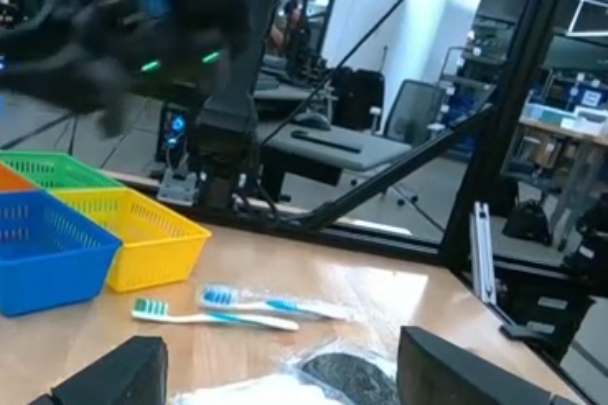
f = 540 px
> How far from the camera would you say the blue bin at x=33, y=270 is? In centimeters, please.
The scene depth at the blue bin is 42.1 cm.
> gripper to the blue bin: go left or go right?
The side of the gripper that the blue bin is on is the left.
